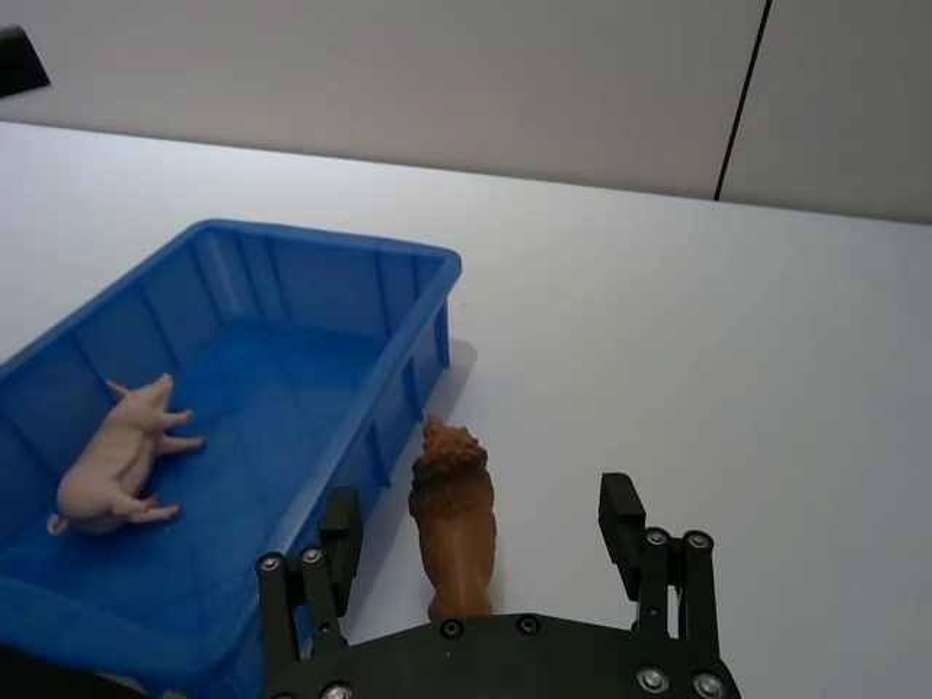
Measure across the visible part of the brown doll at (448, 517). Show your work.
Actual span ≈ 3.1 cm
Edge pixels: (416, 520), (494, 515)
Apparent span = √((494 - 416)² + (520 - 515)²) = 78 px
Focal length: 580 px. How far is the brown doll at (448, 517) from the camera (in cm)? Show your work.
Distance = focal length × actual span / apparent span = 580 × 3.1 / 78 = 23.1 cm
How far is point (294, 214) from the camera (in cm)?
52.3
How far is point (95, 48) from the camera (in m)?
0.62
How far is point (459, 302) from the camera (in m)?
0.42
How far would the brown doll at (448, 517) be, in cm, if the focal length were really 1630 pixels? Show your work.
Distance = focal length × actual span / apparent span = 1630 × 3.1 / 78 = 64.8 cm
